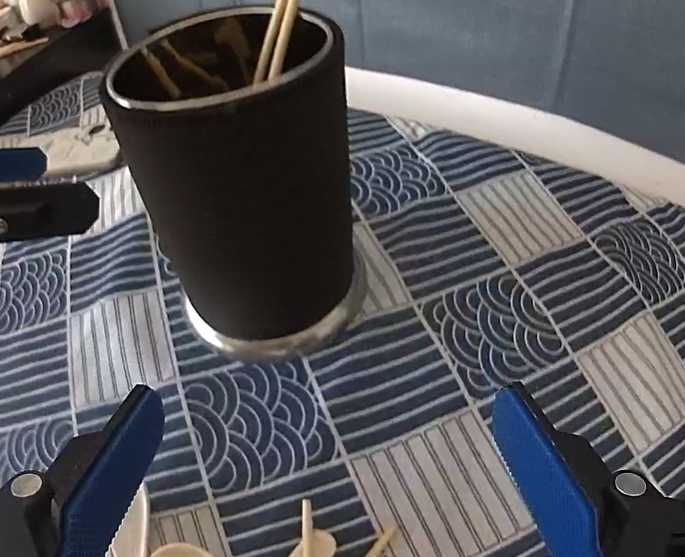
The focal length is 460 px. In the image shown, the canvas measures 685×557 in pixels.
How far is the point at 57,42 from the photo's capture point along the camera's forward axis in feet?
1.553

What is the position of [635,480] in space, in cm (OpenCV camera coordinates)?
(5.8, 4.0, 7.1)

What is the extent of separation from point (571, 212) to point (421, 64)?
208 millimetres

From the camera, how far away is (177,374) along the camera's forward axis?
25.5 centimetres

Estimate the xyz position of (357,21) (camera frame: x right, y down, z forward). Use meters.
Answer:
(0.017, -0.253, 0.406)

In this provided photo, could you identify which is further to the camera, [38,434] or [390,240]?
[390,240]

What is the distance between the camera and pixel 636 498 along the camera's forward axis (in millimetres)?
66

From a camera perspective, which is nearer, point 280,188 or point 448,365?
point 280,188

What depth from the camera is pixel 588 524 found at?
65 millimetres

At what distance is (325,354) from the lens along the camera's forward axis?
26.3cm

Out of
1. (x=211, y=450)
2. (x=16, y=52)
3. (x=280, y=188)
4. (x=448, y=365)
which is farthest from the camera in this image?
(x=16, y=52)

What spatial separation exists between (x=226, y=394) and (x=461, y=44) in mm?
355

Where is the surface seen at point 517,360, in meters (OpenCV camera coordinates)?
(0.102, 0.048, 0.253)

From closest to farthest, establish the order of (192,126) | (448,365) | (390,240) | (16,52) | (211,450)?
1. (192,126)
2. (211,450)
3. (448,365)
4. (390,240)
5. (16,52)

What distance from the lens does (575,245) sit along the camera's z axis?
0.305 meters

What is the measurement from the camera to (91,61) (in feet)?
1.748

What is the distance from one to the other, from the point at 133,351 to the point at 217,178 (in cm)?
15.3

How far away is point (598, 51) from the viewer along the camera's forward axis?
12.40 inches

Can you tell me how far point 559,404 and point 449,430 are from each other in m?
0.067

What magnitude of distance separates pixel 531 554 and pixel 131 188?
38.4 centimetres

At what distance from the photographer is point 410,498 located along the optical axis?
210 mm

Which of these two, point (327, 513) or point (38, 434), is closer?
point (327, 513)

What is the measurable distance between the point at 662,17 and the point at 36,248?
0.550 metres
